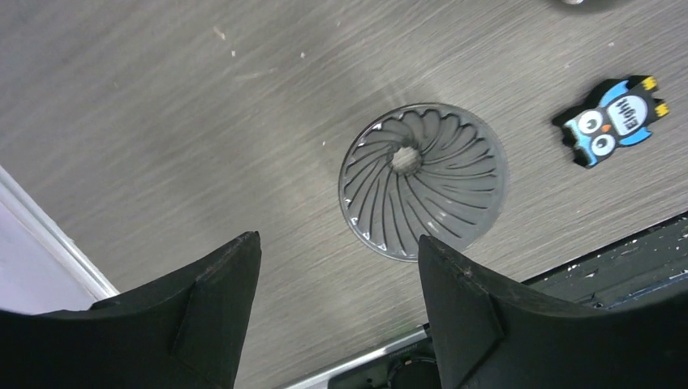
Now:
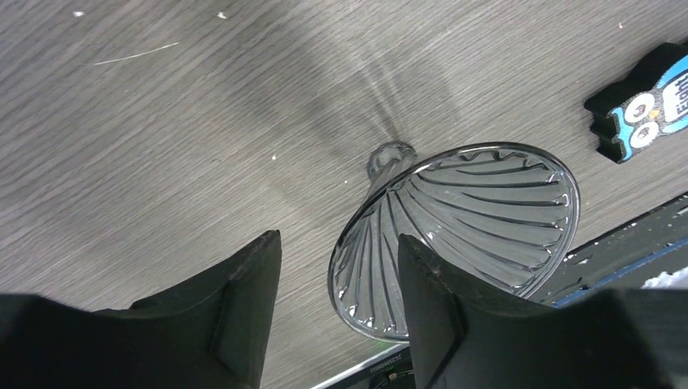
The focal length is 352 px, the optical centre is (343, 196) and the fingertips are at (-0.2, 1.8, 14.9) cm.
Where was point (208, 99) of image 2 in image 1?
[289, 101]
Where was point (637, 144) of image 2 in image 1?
[599, 152]
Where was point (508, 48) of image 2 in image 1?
[482, 78]
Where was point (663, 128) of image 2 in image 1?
[618, 140]
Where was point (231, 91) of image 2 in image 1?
[303, 97]
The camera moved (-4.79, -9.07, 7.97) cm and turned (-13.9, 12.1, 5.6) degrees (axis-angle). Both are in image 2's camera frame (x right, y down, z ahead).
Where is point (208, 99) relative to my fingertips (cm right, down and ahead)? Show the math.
In image 1: (289, 101)
Lens distortion: small
With the camera's turn undone = (289, 101) rotated by (13.9, -12.1, -5.6) degrees = (183, 2)
Parallax in y = 2 − 99 = -97 px
Pixels from centre = 2 − 196 = -194 px
Depth = (focal length × move down − pixels from centre × move ahead) / parallax = (352 × (-9.07) − (-194) × 7.97) / (-97) = (-3192.64 − (-1546.18)) / (-97) = -1646.46 / (-97) = 17.0 cm
Right of the camera = (x − centre x) × depth / focal length = (208 − 343) × 17.0 / 352 = -6.5 cm
Down from the camera = (y − centre y) × depth / focal length = (99 − 196) × 17.0 / 352 = -4.7 cm
From the fingertips = (right, down, depth) − fingertips = (-6.5, -4.7, 17.0) − (-0.2, 1.8, 14.9) = (-6.3, -6.5, 2.1) cm
If I closed now, would that point be between the fingertips? no
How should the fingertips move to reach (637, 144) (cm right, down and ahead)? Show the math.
In image 1: (599, 152)
Lens distortion: small
With the camera's turn undone = (599, 152) rotated by (13.9, -12.1, -5.6) degrees = (502, 51)
Parallax in x = 502 − 637 = -135 px
Pixels from centre = 502 − 343 = 159 px
Depth = (focal length × move right − pixels from centre × move ahead) / parallax = (352 × (-4.79) − 159 × 7.97) / (-135) = (-1686.08 − 1267.23) / (-135) = -2953.31 / (-135) = 21.9 cm
Right of the camera ≈ 18.5 cm
Down from the camera ≈ -3.3 cm
From the fingertips = (right, down, depth) − fingertips = (18.5, -3.3, 21.9) − (-0.2, 1.8, 14.9) = (18.7, -5.1, 7.0) cm
If I closed now, would that point be between the fingertips? no
